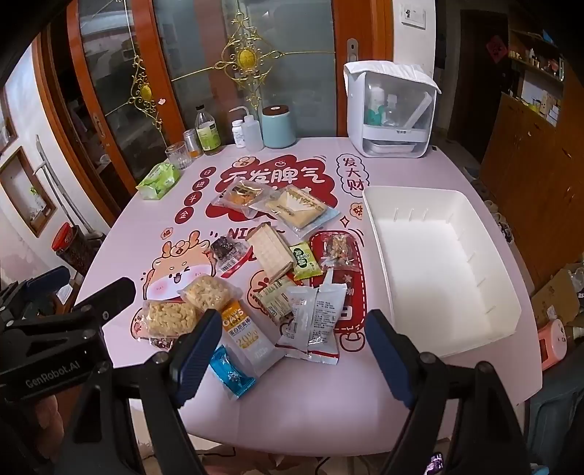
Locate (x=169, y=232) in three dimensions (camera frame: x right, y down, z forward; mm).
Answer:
(-315, -49, 509)

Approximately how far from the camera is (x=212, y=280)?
0.377m

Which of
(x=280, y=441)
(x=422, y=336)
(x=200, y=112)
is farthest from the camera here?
(x=200, y=112)

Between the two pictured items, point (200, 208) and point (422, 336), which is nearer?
point (422, 336)

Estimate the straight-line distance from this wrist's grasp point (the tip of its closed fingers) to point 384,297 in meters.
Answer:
0.205

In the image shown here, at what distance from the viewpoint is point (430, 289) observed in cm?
34.9

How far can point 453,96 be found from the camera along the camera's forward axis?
192.0 centimetres

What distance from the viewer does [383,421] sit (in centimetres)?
23.2

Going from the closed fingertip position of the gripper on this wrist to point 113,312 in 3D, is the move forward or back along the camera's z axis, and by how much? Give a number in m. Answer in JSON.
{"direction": "back", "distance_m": 0.031}

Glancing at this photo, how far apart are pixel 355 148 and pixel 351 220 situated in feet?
1.172

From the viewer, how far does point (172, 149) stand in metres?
0.677

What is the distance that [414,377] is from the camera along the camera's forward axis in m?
0.066

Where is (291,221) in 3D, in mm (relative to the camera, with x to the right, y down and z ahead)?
(-2, -61, 447)

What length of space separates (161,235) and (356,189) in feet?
1.700

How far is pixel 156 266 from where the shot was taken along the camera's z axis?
445mm

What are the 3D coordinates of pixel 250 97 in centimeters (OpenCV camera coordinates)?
(-15.5, -56.5, 66.4)

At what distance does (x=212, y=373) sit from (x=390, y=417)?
0.280 m

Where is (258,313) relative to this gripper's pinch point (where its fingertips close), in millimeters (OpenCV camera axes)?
(-59, 67, 233)

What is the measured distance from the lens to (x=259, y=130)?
2.227ft

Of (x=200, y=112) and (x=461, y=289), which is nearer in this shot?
(x=461, y=289)

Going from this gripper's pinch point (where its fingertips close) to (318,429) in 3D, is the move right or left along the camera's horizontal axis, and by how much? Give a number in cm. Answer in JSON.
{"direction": "right", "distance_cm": 3.5}

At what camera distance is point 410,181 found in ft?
1.800

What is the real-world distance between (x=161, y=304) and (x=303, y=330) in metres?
0.241

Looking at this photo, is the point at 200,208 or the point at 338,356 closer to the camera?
the point at 338,356

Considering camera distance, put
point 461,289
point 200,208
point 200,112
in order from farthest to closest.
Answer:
point 200,112
point 200,208
point 461,289

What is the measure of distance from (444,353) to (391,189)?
31.7 cm

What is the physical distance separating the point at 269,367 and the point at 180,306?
0.182 meters
